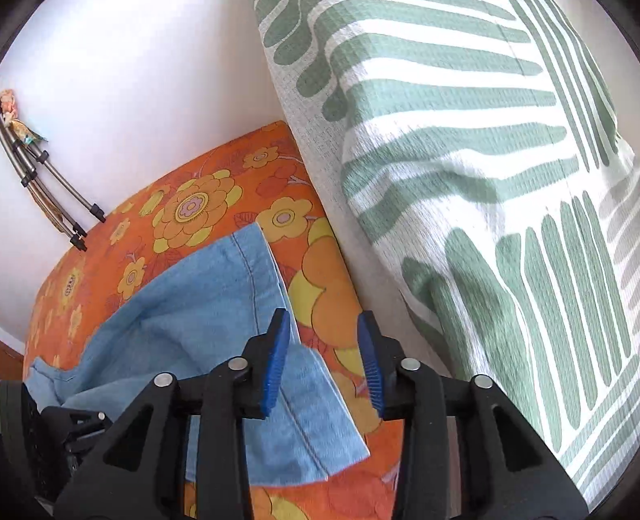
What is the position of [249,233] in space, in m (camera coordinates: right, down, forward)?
(-0.069, -0.026, 0.240)

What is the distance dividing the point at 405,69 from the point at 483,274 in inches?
6.60

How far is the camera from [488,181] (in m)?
0.16

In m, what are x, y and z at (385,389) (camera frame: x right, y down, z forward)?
(0.021, 0.041, 0.069)

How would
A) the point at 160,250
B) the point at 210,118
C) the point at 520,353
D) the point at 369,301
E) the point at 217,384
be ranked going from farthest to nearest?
the point at 210,118 > the point at 160,250 > the point at 369,301 > the point at 520,353 > the point at 217,384

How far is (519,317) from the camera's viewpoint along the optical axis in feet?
0.41

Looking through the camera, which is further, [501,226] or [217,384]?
[501,226]

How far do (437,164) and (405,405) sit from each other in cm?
16.9

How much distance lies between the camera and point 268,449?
0.402 ft

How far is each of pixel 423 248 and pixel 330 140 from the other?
149 mm

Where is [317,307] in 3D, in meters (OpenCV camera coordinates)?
(-0.002, 0.040, 0.207)

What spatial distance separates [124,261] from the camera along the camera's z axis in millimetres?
317

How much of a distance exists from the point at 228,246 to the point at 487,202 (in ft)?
0.79

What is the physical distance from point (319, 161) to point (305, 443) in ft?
0.79

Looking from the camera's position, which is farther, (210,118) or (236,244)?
(210,118)

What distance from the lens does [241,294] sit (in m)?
0.22

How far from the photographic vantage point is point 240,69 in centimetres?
33.2

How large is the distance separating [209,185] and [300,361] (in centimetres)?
32.2

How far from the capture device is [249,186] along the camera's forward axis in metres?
0.33

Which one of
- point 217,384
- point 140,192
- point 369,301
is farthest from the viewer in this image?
point 140,192

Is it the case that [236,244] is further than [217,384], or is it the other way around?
[236,244]

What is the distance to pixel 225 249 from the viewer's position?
23.6 centimetres

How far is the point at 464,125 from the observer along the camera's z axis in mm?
172
